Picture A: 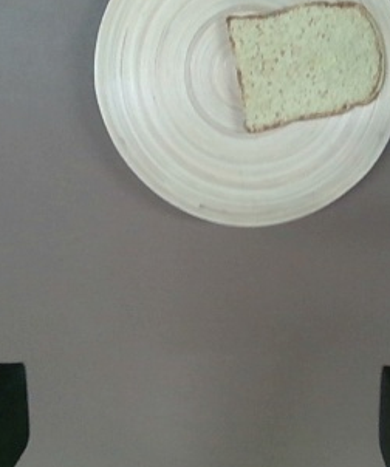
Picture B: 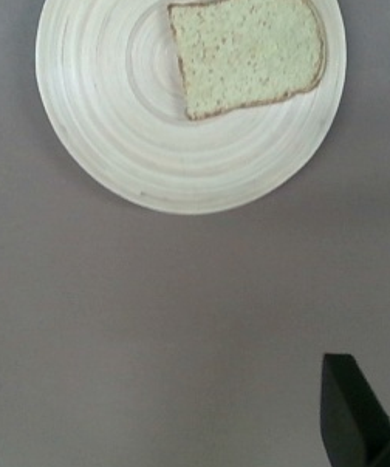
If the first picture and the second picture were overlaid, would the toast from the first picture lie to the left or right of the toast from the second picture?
right
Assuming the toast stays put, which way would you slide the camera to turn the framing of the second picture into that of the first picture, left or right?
left
